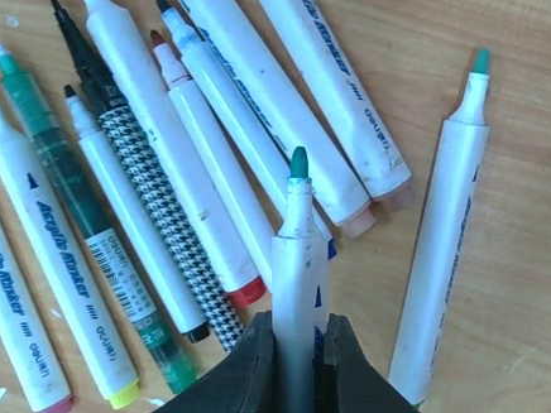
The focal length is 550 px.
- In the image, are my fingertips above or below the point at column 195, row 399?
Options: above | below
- above
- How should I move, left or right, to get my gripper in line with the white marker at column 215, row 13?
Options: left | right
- left
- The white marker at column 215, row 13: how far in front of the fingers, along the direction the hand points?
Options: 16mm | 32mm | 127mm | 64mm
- 64mm
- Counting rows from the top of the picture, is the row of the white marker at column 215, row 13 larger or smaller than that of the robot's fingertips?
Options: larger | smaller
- smaller
